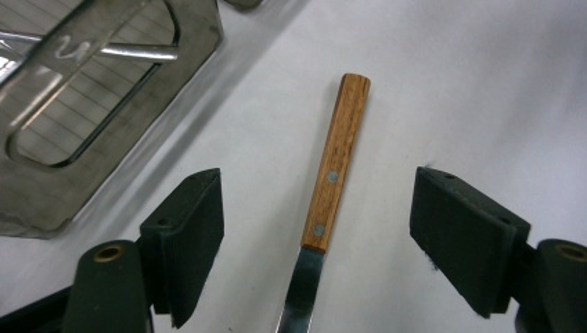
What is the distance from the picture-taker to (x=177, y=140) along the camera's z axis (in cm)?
16.7

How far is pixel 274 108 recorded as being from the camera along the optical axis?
0.175 m

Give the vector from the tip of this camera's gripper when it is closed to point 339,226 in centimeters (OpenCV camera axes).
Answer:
(1.5, 2.3, 4.2)

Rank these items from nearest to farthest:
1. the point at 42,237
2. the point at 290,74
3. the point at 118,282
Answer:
the point at 118,282
the point at 42,237
the point at 290,74

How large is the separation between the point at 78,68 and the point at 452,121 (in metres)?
0.185

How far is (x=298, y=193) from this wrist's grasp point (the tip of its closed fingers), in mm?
47

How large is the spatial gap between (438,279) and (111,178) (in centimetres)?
17.6

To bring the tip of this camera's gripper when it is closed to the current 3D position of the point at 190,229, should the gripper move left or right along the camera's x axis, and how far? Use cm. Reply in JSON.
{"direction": "left", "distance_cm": 3.4}

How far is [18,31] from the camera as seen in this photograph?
0.182 metres

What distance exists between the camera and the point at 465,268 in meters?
0.076

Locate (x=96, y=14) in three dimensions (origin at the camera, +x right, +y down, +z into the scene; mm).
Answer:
(-68, -52, 102)

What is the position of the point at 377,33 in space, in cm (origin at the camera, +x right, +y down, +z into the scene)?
(5.5, -8.6, 19.5)

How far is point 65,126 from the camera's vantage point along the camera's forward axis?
164mm

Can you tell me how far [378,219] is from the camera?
157 millimetres

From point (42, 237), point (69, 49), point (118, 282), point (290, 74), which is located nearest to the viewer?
point (118, 282)

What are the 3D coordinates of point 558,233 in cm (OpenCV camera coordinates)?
(14.1, 3.6, 15.9)

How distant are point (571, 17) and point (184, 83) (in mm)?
261

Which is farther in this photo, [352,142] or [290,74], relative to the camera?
[290,74]

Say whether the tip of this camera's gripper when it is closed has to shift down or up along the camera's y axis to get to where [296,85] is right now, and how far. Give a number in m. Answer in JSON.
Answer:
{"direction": "up", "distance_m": 0.056}

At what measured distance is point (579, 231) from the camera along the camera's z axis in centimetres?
15.9

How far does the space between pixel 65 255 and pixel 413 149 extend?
18.9 cm

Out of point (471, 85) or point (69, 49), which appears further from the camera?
point (471, 85)

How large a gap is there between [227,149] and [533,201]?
17.1 centimetres

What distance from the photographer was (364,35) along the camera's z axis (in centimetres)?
19.4

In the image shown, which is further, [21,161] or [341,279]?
[341,279]

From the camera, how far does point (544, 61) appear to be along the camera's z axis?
0.193 metres
